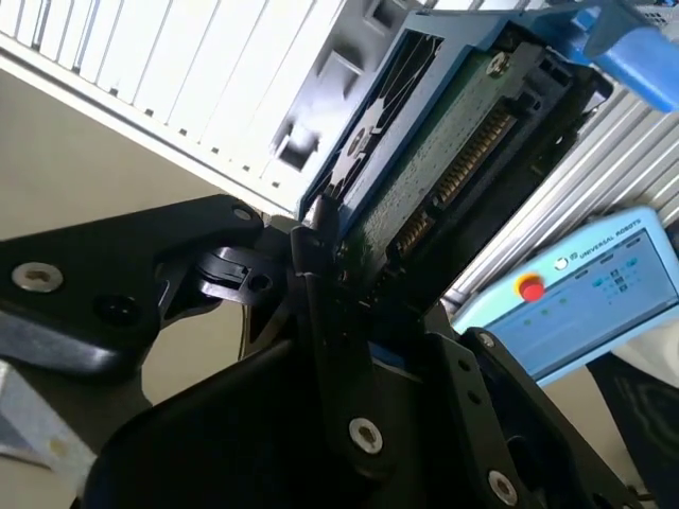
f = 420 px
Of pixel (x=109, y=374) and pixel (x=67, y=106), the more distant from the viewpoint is pixel (x=67, y=106).
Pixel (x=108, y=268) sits 7.7 centimetres from the camera.
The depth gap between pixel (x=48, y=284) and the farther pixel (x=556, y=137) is 2.5 centimetres.
